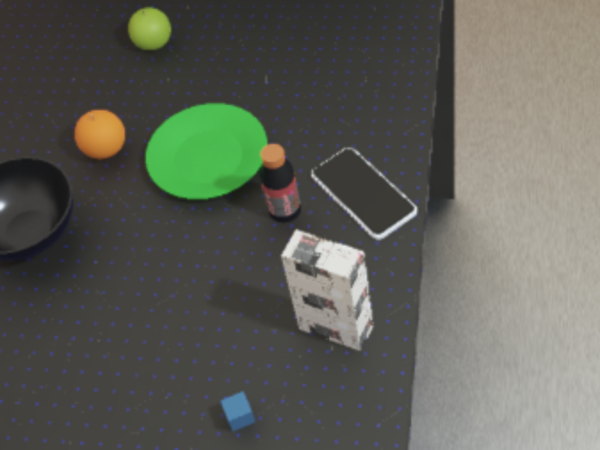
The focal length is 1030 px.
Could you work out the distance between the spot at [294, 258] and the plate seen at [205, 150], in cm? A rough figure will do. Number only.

39

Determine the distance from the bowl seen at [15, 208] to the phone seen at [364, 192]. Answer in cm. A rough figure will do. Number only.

50

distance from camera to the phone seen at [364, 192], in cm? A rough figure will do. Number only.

142

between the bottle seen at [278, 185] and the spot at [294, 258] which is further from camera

bottle seen at [278, 185]

